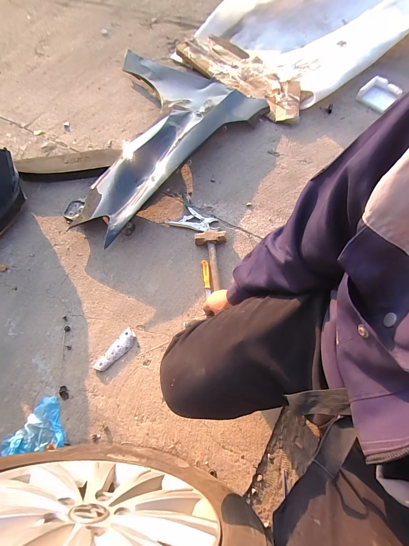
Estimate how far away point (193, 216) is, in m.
0.929
